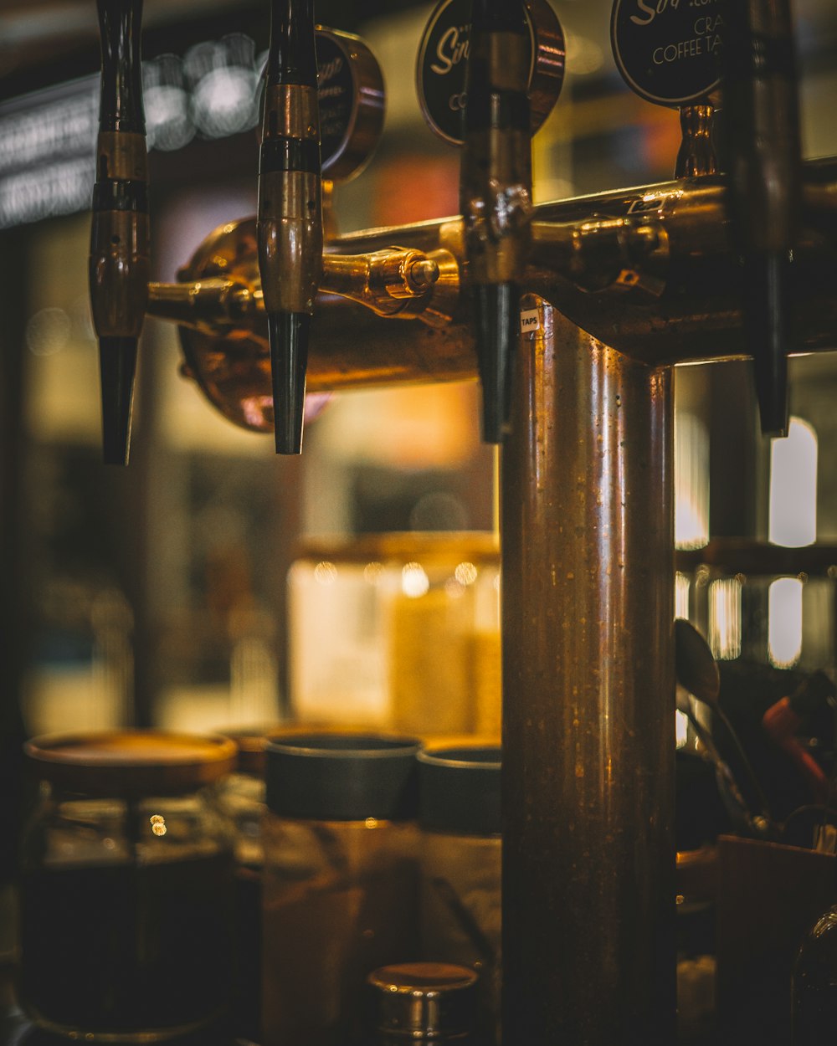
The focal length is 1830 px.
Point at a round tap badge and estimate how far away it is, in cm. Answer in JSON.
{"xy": [347, 103], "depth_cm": 96.2}
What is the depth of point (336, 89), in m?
0.969
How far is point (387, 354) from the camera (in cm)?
90.2
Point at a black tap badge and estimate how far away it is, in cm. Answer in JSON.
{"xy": [334, 97], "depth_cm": 97.0}
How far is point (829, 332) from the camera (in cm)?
78.3
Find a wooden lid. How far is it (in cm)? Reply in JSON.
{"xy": [130, 761], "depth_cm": 99.3}
